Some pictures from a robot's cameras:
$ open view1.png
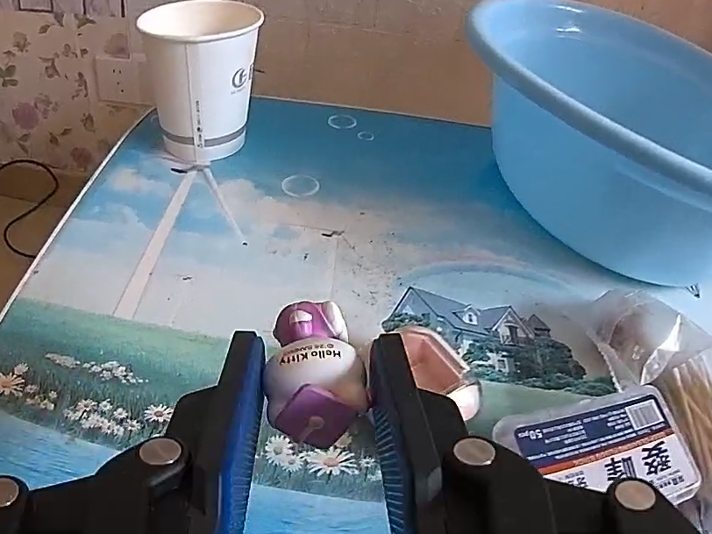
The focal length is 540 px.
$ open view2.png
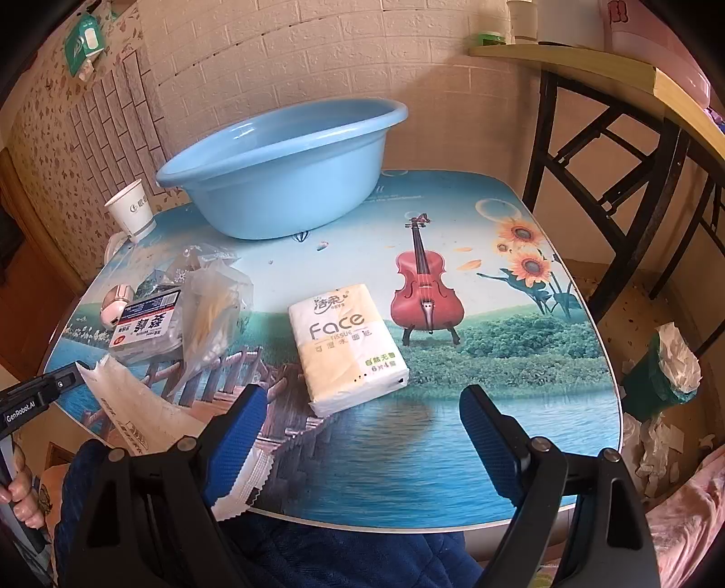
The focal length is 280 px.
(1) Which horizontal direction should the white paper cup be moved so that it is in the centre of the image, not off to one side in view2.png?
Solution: right
